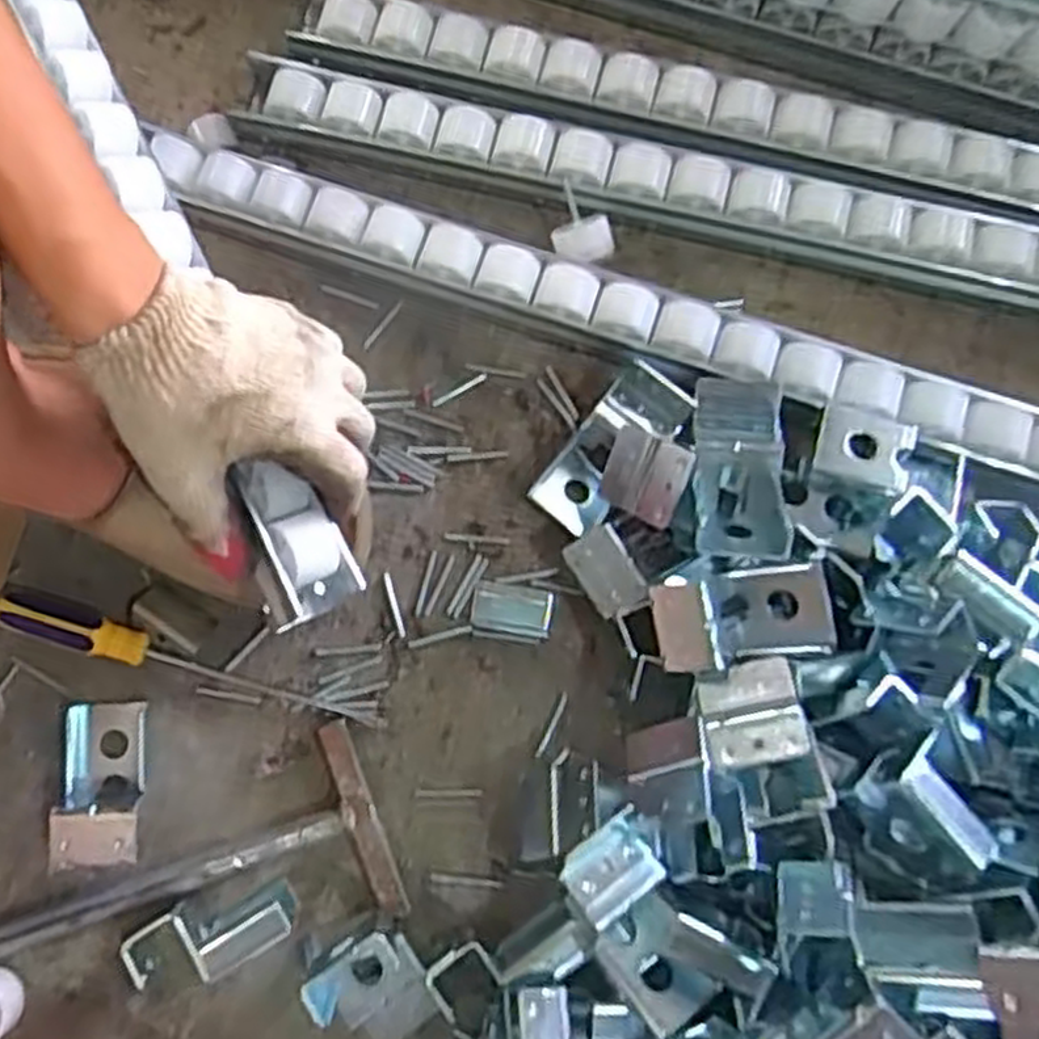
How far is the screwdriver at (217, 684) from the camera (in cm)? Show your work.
Edges: (0, 608), (380, 718)
Physical size parallel to the image plane ≈ 22.5 cm
Size in the image = √((380 - 0)² + (718 - 608)²) = 396 px
Focal length ≈ 950 px
Depth = focal length × physical size / size in the image = 950 × 22.5 / 396 = 54.0 cm
